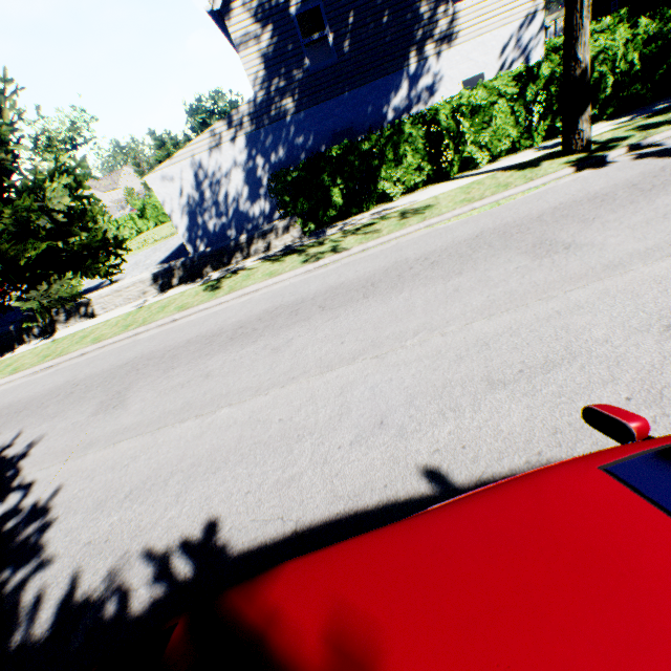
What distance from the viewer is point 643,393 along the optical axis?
114 inches

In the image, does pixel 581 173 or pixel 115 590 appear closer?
pixel 115 590

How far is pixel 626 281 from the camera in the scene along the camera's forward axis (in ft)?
13.6

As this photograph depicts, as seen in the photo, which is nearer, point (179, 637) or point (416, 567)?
point (416, 567)

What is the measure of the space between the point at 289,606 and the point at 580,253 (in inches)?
231

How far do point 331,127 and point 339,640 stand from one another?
569 inches

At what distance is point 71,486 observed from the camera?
4523 millimetres

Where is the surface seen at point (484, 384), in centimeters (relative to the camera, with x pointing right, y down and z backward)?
(159, 52, -358)

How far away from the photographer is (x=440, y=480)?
2883 millimetres

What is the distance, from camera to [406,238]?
26.4ft

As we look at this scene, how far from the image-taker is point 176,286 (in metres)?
11.4

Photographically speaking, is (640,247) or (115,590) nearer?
(115,590)

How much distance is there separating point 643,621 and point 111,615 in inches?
150

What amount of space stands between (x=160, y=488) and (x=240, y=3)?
46.0 ft

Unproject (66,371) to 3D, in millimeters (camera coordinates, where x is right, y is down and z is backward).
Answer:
(-6763, 910, -8438)

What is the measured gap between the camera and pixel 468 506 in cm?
112

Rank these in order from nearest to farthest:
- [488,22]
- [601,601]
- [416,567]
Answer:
1. [601,601]
2. [416,567]
3. [488,22]

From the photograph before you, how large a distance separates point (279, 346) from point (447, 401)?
10.2ft

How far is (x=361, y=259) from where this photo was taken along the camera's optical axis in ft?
26.0

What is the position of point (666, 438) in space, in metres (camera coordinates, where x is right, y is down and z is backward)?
(1.33, 0.41, -1.35)

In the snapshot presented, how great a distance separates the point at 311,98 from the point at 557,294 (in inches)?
458

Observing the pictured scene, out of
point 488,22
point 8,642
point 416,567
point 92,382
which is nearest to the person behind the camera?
point 416,567

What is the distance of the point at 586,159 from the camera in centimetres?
796
